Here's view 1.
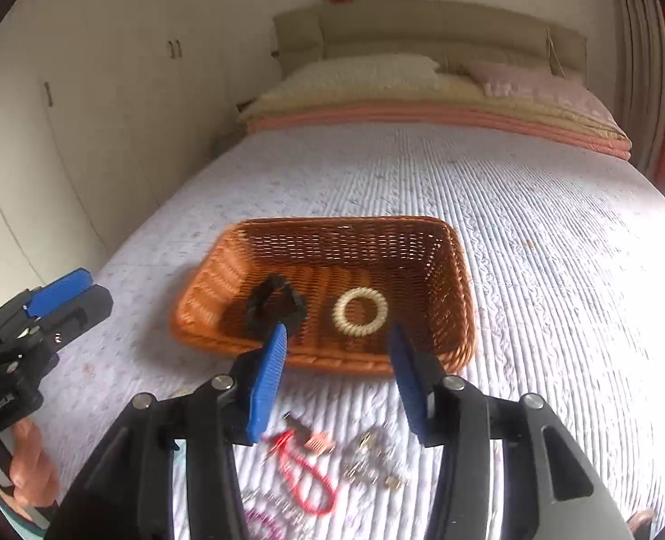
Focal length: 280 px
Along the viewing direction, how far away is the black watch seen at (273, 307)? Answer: about 28.7 cm
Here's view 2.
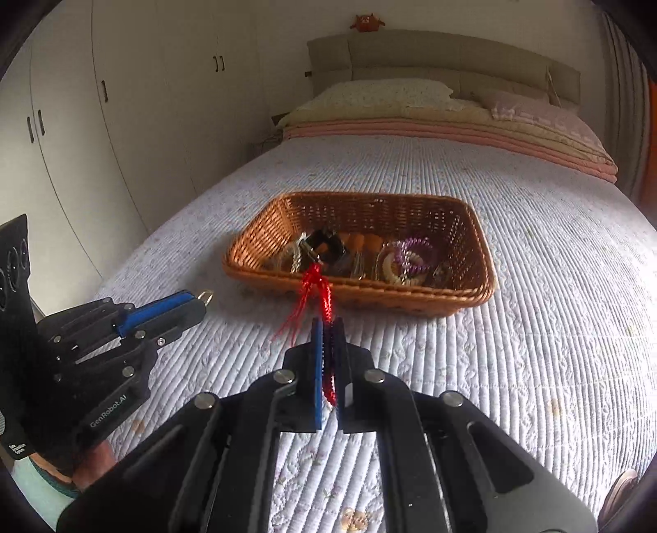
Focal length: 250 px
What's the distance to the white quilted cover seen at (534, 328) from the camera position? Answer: about 21.2 cm
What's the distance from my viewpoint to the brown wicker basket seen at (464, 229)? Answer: about 28.4 cm
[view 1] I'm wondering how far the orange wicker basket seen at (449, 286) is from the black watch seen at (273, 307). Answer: about 17.9 cm
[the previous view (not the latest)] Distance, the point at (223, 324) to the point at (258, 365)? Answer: about 24.3 cm
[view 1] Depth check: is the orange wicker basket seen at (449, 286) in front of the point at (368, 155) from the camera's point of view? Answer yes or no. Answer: yes
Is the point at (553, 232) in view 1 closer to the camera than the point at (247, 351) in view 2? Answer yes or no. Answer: no
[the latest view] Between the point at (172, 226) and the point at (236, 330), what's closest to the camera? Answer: the point at (236, 330)
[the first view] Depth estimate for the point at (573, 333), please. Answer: about 23.1 cm
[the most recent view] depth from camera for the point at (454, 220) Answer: about 31.5 cm
